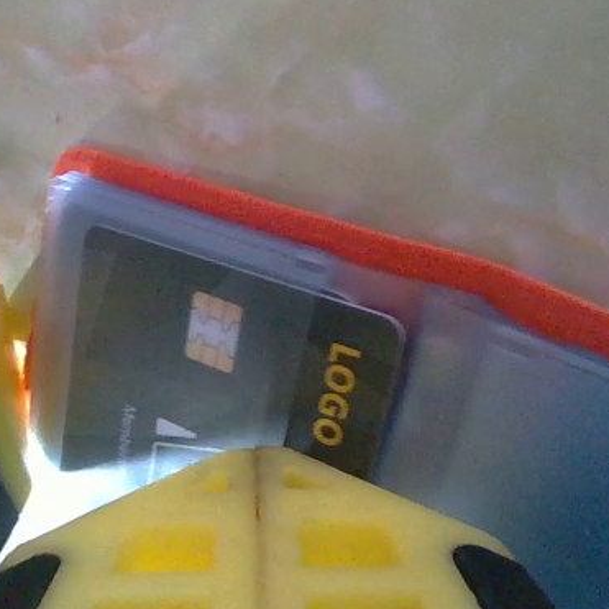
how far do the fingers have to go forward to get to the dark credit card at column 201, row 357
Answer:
0.013 m
